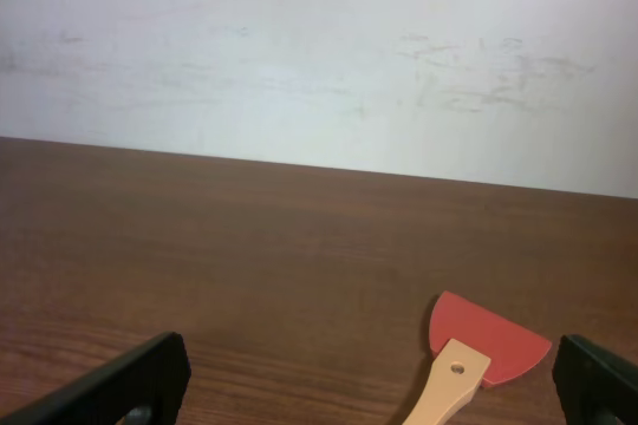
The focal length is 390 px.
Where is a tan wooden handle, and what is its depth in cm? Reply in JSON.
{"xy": [461, 364], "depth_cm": 28.6}
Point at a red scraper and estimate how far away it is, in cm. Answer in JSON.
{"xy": [487, 350], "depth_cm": 30.2}
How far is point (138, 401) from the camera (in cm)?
7.6
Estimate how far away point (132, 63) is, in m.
0.598
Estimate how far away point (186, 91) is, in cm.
61.0
